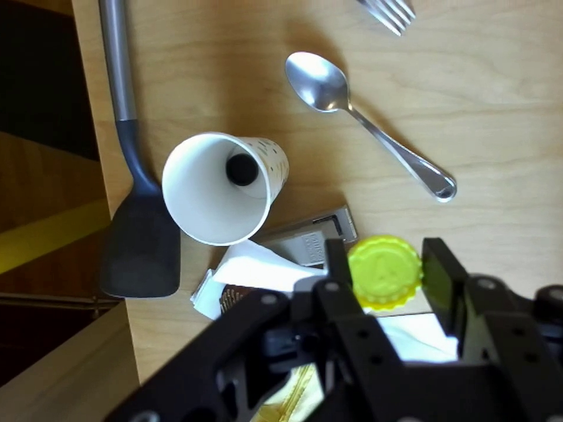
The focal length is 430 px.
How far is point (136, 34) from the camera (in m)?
0.423
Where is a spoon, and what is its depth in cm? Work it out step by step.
Location: (318, 80)
Edges: (287, 58), (455, 192)
Size in pixels = √((455 − 287)² + (192 − 58)²) = 215 px
Physical size ≈ 19.4 cm
Distance = focal length × physical size ÷ size in pixels = 430 × 19.4 ÷ 215 = 38.8 cm
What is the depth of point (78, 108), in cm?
128.4
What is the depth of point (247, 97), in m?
0.416
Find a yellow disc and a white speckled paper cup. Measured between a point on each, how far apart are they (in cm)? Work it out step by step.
Yellow disc: pixel (383, 258), depth ≈ 16.6 cm
White speckled paper cup: pixel (219, 210), depth ≈ 38.0 cm
Offset in the image plane ≈ 11.0 cm
Depth offset = 38.0 − 16.6 = 21.4 cm
Distance = √(offset in the image plane² + depth offset²) = √(11.0² + 21.4²) = 24.1 cm
